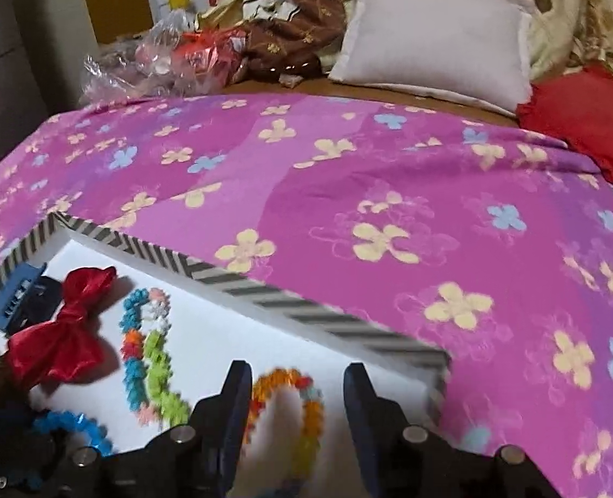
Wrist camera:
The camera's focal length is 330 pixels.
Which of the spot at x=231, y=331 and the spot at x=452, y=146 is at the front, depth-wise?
the spot at x=231, y=331
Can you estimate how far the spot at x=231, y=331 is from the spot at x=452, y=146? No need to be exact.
244 millimetres
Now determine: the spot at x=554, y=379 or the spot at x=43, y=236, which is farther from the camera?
the spot at x=43, y=236
